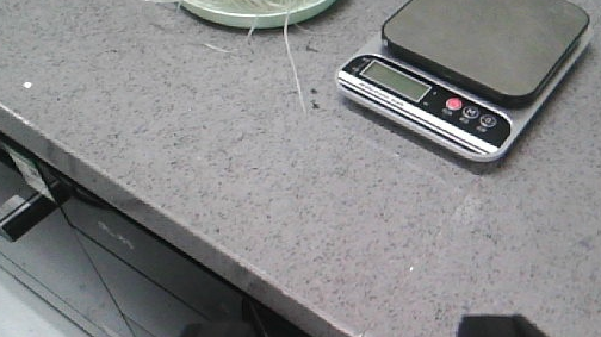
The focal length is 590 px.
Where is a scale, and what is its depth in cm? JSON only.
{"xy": [460, 67], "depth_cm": 45.3}
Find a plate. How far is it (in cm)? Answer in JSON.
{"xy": [233, 16], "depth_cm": 50.8}
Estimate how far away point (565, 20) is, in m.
0.49
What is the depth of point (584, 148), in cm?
45.5
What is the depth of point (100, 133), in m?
0.44
